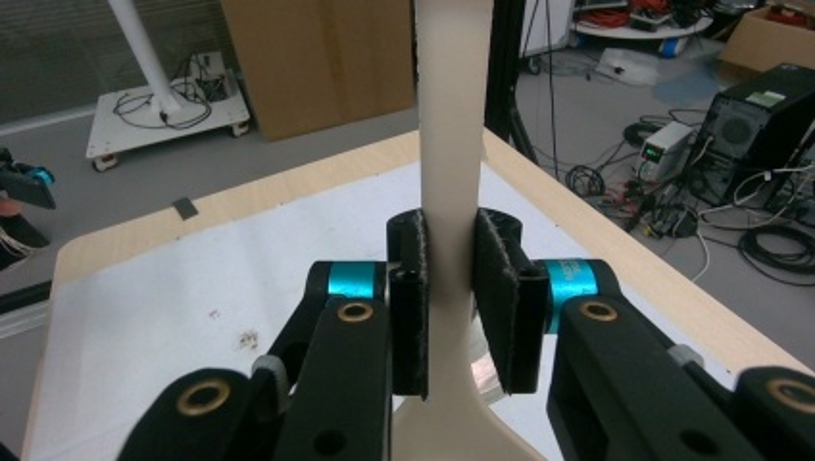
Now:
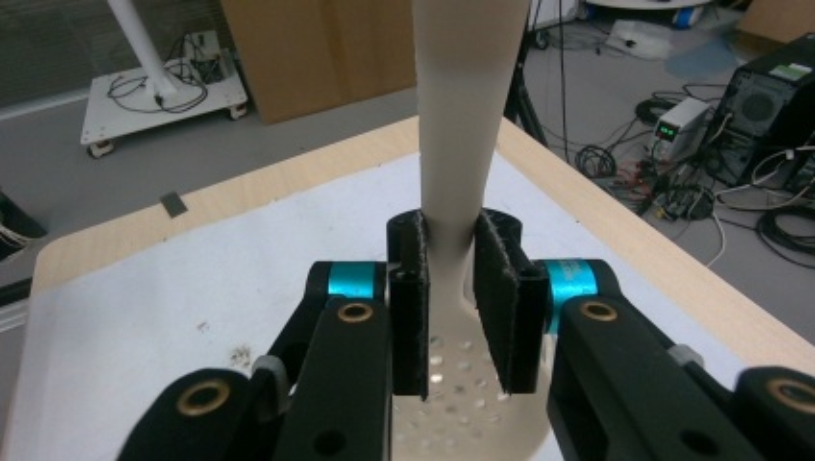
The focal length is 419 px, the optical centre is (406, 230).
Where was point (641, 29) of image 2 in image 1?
[629, 57]
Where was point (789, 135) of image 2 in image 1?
[766, 158]
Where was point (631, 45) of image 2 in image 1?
[620, 72]
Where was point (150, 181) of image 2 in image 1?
[153, 194]
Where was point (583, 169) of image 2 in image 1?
[573, 188]
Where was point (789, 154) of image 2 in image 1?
[766, 175]
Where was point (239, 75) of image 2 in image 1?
[242, 94]
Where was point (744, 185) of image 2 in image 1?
[727, 205]
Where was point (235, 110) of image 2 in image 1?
[237, 127]
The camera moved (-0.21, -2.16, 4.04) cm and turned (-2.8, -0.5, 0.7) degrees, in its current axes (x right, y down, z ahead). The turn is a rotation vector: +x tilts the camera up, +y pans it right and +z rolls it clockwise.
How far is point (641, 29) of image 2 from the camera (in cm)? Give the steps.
Same point in image 1: (629, 57)
Lens distortion: small
With the camera's turn undone = (629, 57) rotated by (2.8, 0.5, -0.7) degrees = (636, 29)
Disparity in x = 636 - 641 = -5 px, too small to triangulate
Estimated depth ≈ 221.2 cm
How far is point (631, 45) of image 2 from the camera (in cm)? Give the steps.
Same point in image 1: (620, 72)
Lens distortion: small
With the camera's turn undone = (620, 72) rotated by (2.8, 0.5, -0.7) degrees = (627, 45)
Disparity in x = 627 - 631 = -4 px, too small to triangulate
Estimated depth ≈ 214.8 cm
